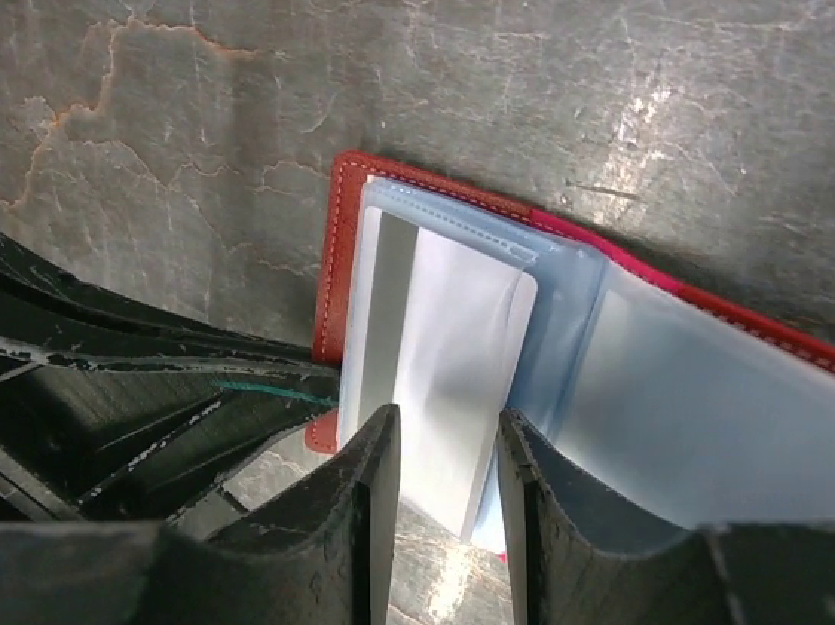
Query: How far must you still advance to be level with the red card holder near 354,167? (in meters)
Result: ~0.067 m.
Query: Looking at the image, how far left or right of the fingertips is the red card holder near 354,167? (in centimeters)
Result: 2.6 cm left.
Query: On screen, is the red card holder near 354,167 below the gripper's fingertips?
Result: No.
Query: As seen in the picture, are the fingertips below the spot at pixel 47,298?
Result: Yes.
